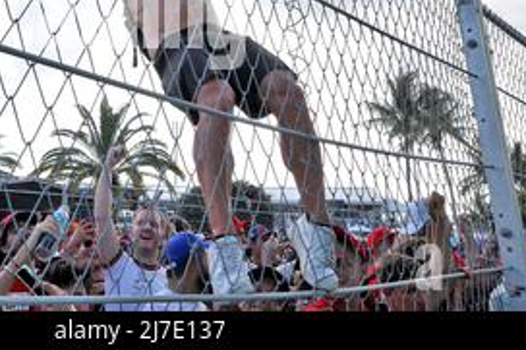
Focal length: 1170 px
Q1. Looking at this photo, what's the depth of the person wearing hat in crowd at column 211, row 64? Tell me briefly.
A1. 426 centimetres from the camera.

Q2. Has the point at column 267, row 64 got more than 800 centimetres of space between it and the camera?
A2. no

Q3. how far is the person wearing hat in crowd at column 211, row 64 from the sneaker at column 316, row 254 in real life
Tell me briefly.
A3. Estimated: 79 centimetres.

